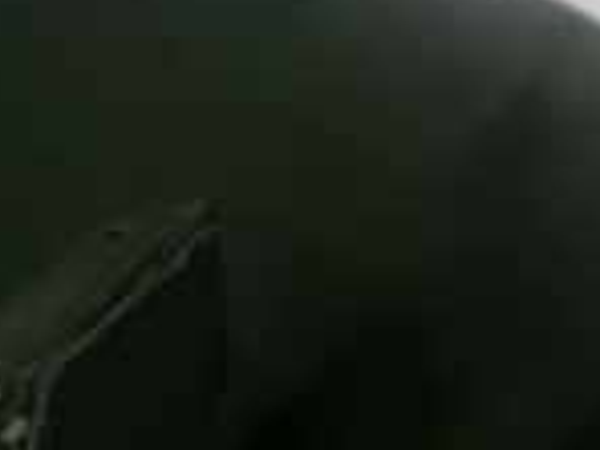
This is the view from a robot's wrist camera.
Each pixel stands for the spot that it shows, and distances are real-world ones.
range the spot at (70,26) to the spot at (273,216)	2.3 inches
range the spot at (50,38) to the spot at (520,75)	3.2 inches
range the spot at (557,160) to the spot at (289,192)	1.5 inches
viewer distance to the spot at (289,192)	4.9 inches
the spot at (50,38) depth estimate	6.2 inches
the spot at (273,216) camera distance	4.9 inches
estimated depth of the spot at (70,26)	6.2 inches
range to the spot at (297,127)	5.1 inches
